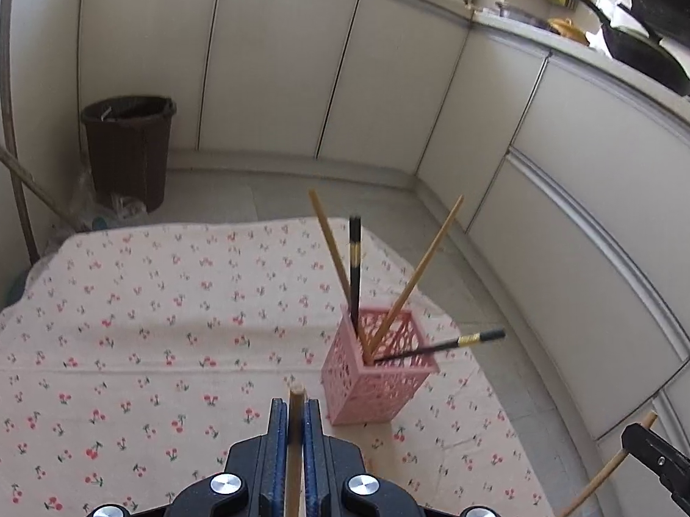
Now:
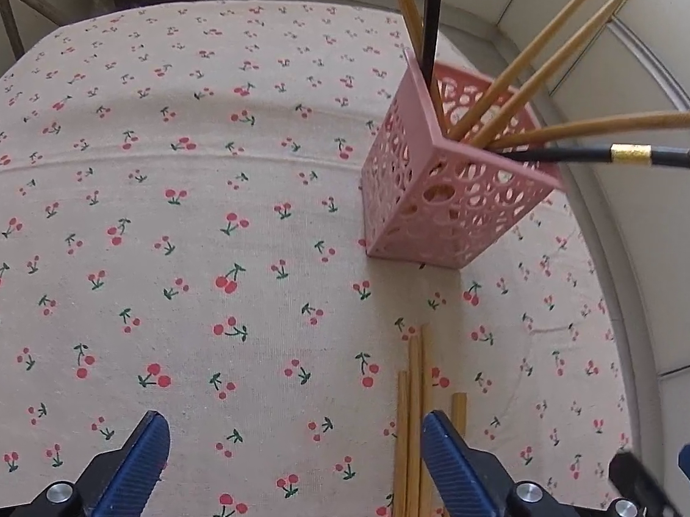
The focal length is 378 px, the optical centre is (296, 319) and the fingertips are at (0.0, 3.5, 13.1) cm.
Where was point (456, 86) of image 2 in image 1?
[373, 317]
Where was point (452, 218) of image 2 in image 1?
[378, 398]
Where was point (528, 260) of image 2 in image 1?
[437, 403]
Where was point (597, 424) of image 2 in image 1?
[508, 493]
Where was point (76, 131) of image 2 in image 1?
[127, 347]
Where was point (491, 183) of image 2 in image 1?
[394, 379]
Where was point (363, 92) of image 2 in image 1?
[316, 309]
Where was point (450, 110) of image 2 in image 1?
[371, 330]
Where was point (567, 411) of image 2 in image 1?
[480, 490]
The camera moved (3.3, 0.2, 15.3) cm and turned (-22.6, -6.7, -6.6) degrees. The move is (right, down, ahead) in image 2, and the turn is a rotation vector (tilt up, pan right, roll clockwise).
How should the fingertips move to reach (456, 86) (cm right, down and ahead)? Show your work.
Match in image 1: (373, 317)
Lens distortion: too large to triangulate
Estimated depth ~ 16.1 cm
Right of the camera ~ 8.6 cm
Down from the camera ~ -12.5 cm
From the fingertips = (right, down, depth) - fingertips = (8.6, -12.5, 16.1) - (0.0, 3.5, 13.1) = (8.6, -16.0, 3.0) cm
Between the fingers? no
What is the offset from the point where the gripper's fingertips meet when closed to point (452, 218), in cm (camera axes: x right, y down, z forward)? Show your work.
Match in image 1: (378, 398)
Lens distortion: too large to triangulate
Estimated depth ~ 17.5 cm
Right of the camera ~ 7.9 cm
Down from the camera ~ -5.1 cm
From the fingertips = (right, down, depth) - fingertips = (7.9, -5.1, 17.5) - (0.0, 3.5, 13.1) = (7.9, -8.6, 4.4) cm
Between the fingers? no
